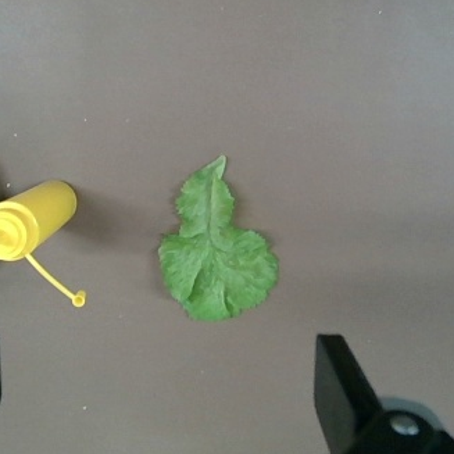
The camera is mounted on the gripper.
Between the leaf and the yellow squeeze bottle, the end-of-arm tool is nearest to the yellow squeeze bottle.
